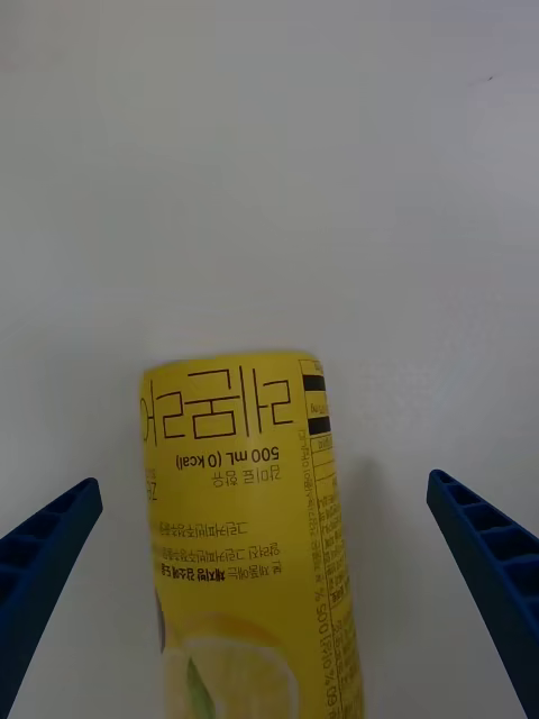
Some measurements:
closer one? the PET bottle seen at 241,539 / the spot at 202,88 the PET bottle seen at 241,539
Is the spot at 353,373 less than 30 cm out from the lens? yes
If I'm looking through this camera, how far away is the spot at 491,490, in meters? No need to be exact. 0.17 m
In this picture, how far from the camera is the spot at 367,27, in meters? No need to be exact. 0.20 m
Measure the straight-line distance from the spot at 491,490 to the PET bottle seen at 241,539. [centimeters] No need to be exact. 10 cm
